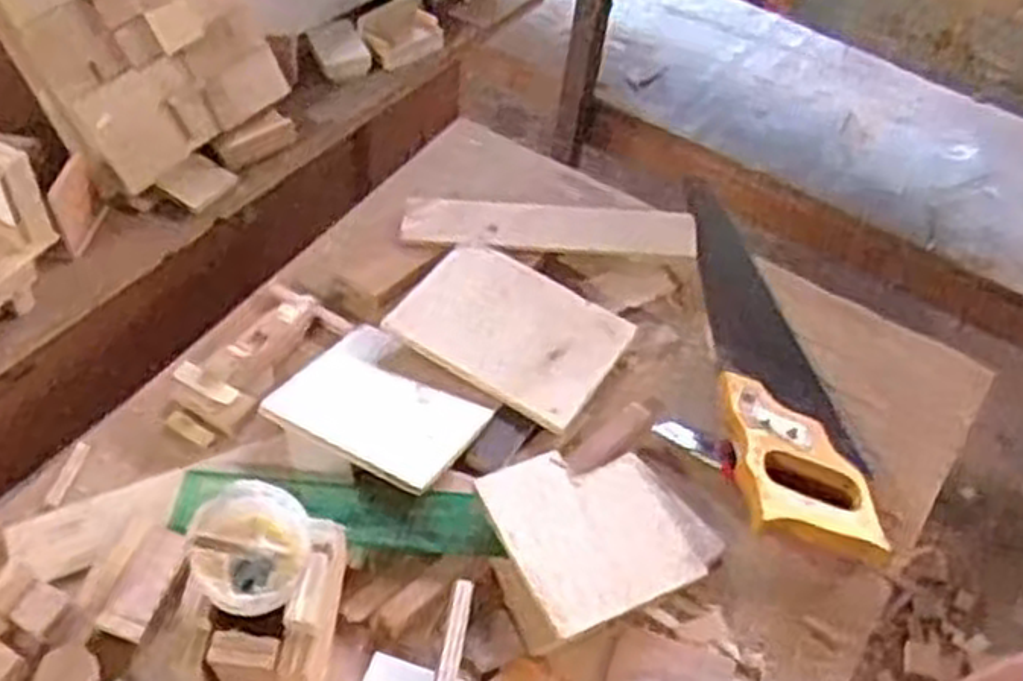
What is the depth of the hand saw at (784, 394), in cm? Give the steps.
Edge pixels: (689, 181), (871, 562)
Real size ≈ 32.6 cm
Size in the image = √((871 − 689)² + (562 − 181)²) = 422 px
Focal length ≈ 1090 px
Distance from the camera = focal length × real size ÷ size in the image = 1090 × 32.6 ÷ 422 = 84.2 cm
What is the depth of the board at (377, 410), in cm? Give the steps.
Edge pixels: (307, 364), (450, 468)
Real size ≈ 12.7 cm
Size in the image = √((450 − 307)² + (468 − 364)²) = 177 px
Distance from the camera = focal length × real size ÷ size in the image = 1090 × 12.7 ÷ 177 = 78.2 cm
